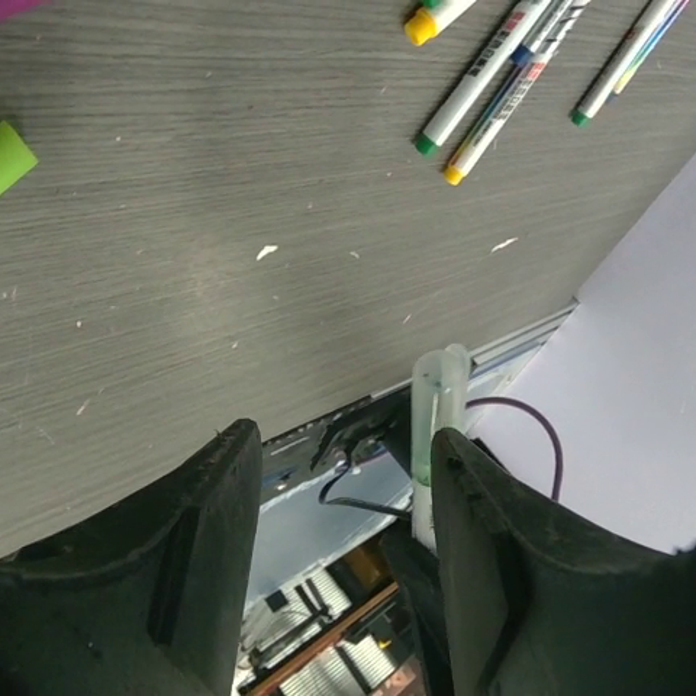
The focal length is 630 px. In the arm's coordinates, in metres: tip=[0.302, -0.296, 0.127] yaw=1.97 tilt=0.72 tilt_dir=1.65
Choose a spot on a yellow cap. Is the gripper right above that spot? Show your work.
Yellow cap: at (419, 28)
Where the gripper would land: (116, 166)
Error right in the image ≈ 0.114 m
Error up in the image ≈ 0.002 m
Image right, in the arm's axes = (cos(yaw), sin(yaw)) = (cos(1.97), sin(1.97)) = (-0.389, 0.921)
Image up, in the arm's axes = (-sin(yaw), cos(yaw)) = (-0.921, -0.389)
Move = error right × image right + error up × image up = 0.114 × (-0.389, 0.921) + 0.002 × (-0.921, -0.389) = (-0.046, 0.104) m
New position = tip + move = (0.302, -0.296) + (-0.046, 0.104) = (0.256, -0.192) m
Distance to move = √((-0.046)² + 0.104²) = 0.114 m
Lined up (within 0.02 m)? 0.114 ≥ 0.02, so no
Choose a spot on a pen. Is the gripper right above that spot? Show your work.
Pen: at (474, 76)
Where the gripper would land: (116, 166)
Error right in the image ≈ 0.149 m
Error up in the image ≈ -0.036 m (measured parallel to the ground, though from here the point appears above the landing spot)
Image right, in the arm's axes = (cos(yaw), sin(yaw)) = (cos(1.97), sin(1.97)) = (-0.389, 0.921)
Image up, in the arm's axes = (-sin(yaw), cos(yaw)) = (-0.921, -0.389)
Move = error right × image right + error up × image up = 0.149 × (-0.389, 0.921) + (-0.036) × (-0.921, -0.389) = (-0.025, 0.151) m
New position = tip + move = (0.302, -0.296) + (-0.025, 0.151) = (0.277, -0.145) m
Distance to move = √((-0.025)² + 0.151²) = 0.153 m
Lined up (within 0.02 m)? 0.153 ≥ 0.02, so no
